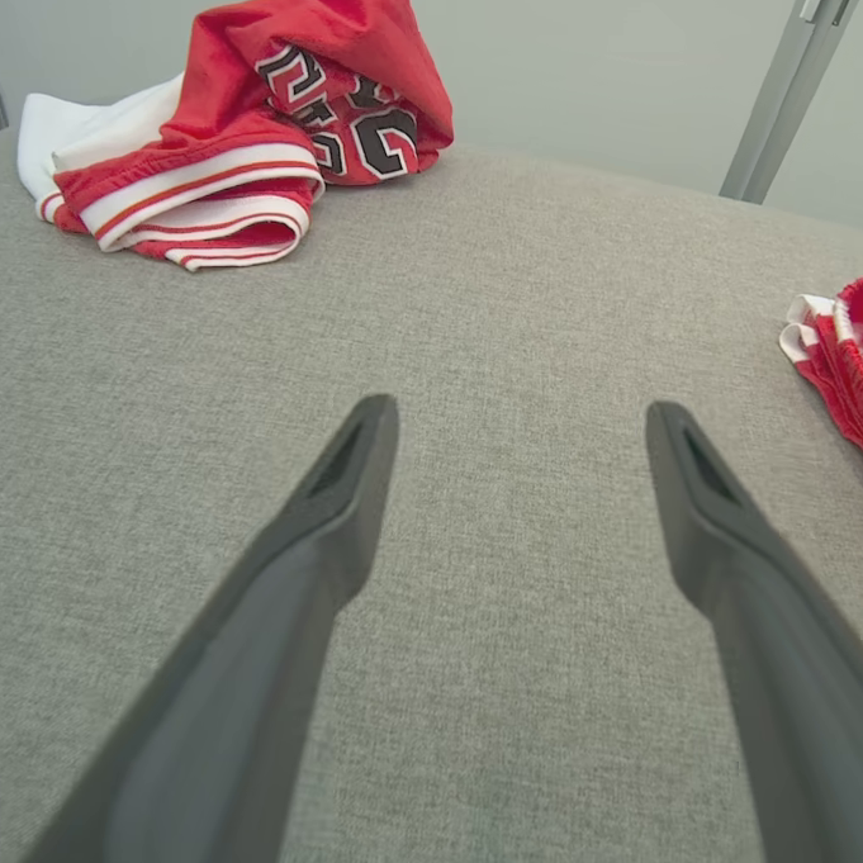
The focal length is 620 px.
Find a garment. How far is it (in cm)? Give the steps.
Pixel: (183, 170)
Edge pixels: (191, 37), (292, 248)
Apparent span = sqrt((292 - 191)**2 + (248 - 37)**2) = 234 px
True span ~ 10.9 cm
Distance from the camera = focal length * true span / apparent span = 620 * 10.9 / 234 = 28.9 cm
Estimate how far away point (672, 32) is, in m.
0.648
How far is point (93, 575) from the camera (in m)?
0.172
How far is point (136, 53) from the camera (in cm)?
70.7
